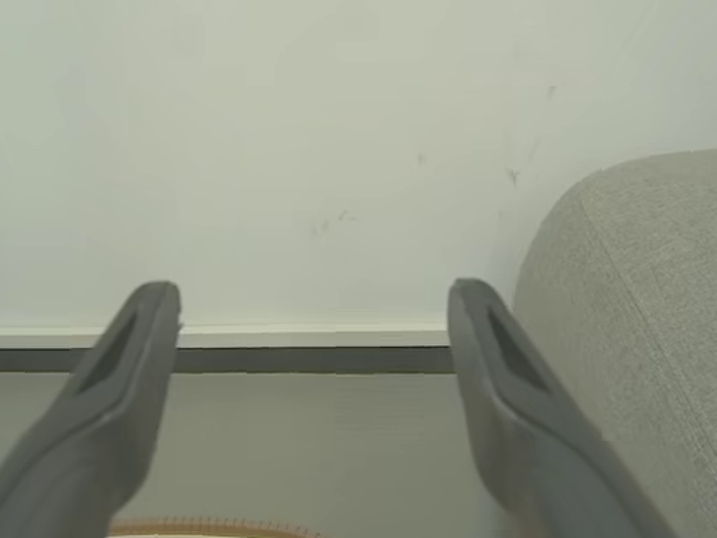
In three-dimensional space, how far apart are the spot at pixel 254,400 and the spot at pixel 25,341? 301mm
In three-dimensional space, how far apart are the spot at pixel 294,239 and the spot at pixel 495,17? 302mm
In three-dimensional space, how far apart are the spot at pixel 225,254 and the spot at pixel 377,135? 222mm
